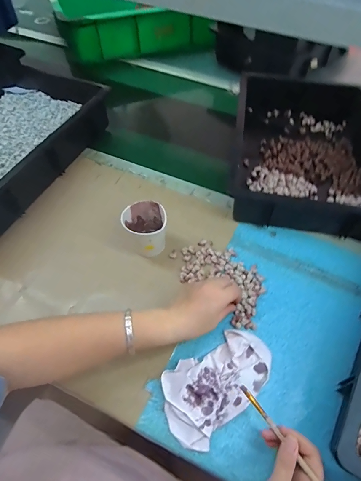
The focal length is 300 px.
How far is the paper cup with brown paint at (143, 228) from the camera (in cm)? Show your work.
Endpoints: (146, 200), (146, 257)
Physical size ≈ 10.0 cm
Size in pixels = 257 - 200 = 57 px
Depth = focal length * physical size / size in pixels = 300 * 10.0 / 57 = 52.6 cm
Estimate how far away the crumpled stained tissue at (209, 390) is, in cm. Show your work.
Endpoints: (256, 336), (170, 431)
Physical size ≈ 18.4 cm
Size in pixels = sqrt((256 - 170)^2 + (431 - 336)^2) = 128 px
Depth = focal length * physical size / size in pixels = 300 * 18.4 / 128 = 43.1 cm
